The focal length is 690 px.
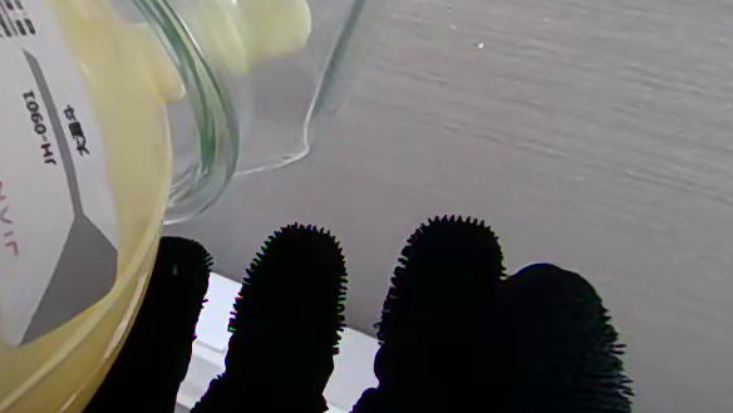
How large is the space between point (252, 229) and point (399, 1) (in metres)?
0.214

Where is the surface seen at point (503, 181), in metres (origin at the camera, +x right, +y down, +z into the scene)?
(0.054, -0.010, 0.315)

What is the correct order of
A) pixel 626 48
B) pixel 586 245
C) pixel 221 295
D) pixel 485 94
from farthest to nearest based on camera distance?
pixel 221 295 > pixel 586 245 > pixel 485 94 > pixel 626 48

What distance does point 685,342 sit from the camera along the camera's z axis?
357 millimetres

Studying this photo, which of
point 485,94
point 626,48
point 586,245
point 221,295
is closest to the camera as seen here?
point 626,48

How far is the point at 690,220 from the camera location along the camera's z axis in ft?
0.968

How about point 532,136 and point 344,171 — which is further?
point 344,171

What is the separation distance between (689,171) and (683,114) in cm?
2.7

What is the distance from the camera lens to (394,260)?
39.9 centimetres

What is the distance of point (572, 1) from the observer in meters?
0.237

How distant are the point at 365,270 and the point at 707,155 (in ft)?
0.640

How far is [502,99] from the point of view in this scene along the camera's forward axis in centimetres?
27.9

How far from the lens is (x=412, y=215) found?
0.359 m

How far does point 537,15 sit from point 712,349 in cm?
18.9

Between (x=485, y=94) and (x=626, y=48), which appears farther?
(x=485, y=94)

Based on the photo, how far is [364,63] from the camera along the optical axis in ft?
0.939

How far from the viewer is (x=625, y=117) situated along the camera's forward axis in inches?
10.48

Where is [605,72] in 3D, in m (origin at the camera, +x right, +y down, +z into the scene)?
(0.074, -0.043, 0.254)

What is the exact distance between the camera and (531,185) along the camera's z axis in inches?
12.24

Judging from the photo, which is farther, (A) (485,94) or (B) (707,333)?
(B) (707,333)

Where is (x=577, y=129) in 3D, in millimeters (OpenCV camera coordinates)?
(72, -27, 278)

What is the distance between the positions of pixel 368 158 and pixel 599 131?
0.330ft
